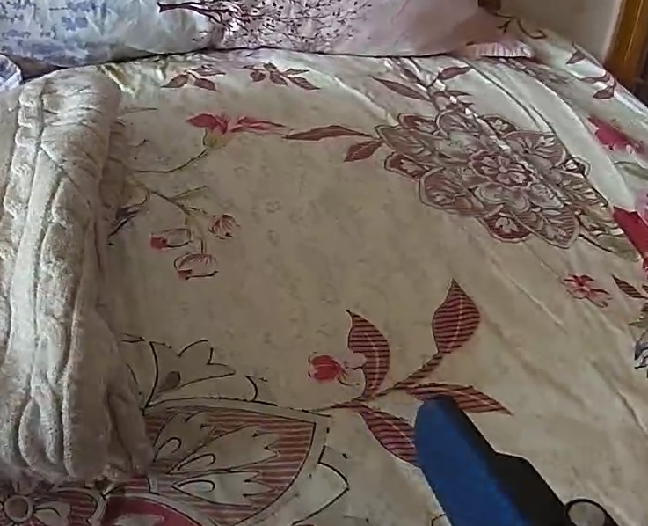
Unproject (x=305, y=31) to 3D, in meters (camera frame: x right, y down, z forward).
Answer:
(-0.007, -0.162, 0.358)

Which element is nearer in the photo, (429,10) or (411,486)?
(411,486)

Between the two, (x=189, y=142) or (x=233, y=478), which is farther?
(x=189, y=142)

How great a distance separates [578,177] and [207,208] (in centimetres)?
23.5

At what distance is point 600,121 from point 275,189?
28.2 centimetres

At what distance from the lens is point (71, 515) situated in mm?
140

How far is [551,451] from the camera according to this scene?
18.0cm

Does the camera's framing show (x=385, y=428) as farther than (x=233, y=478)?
Yes

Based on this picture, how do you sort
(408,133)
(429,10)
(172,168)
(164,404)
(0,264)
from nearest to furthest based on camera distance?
1. (0,264)
2. (164,404)
3. (172,168)
4. (408,133)
5. (429,10)

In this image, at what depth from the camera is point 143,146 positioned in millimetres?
281

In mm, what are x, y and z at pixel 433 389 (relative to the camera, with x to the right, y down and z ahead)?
(41, 46, 194)

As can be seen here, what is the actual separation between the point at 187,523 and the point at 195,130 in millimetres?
214

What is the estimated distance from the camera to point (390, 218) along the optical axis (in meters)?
0.26

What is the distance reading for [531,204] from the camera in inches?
11.50

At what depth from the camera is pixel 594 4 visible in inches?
21.38

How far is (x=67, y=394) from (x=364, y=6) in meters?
0.32

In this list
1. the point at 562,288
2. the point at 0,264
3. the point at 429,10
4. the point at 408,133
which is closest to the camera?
the point at 0,264

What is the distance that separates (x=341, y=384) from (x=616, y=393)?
0.12 m

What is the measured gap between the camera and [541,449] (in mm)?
180

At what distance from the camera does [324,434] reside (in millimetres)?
175

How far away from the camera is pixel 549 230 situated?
0.28 m

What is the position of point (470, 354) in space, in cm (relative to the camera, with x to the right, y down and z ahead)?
(5.9, 3.5, 20.6)

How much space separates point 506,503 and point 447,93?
339mm
